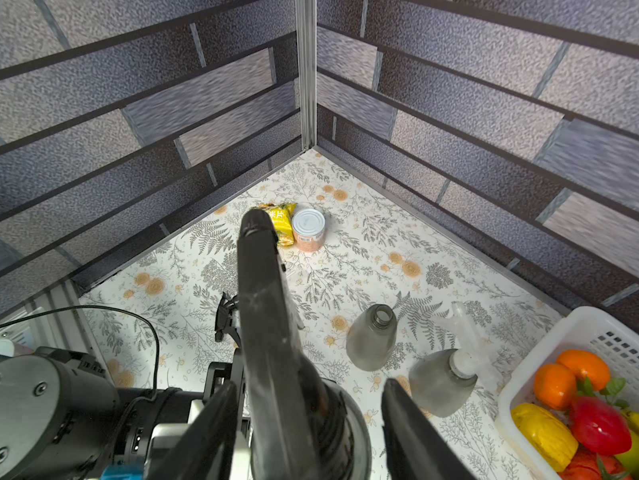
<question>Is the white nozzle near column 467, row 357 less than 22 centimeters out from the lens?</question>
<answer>No.</answer>
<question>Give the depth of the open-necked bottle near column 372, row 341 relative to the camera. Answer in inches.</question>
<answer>Approximately 15.9 inches.</answer>
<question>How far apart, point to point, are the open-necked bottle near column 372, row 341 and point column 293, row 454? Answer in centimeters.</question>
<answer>They're about 36.0 centimeters apart.</answer>
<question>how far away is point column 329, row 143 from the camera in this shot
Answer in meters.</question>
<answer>It's about 0.853 meters away.</answer>
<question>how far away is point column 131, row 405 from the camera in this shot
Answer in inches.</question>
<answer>Close to 7.4 inches.</answer>
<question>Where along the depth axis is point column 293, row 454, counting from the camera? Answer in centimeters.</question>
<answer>I'd say 6.6 centimeters.</answer>
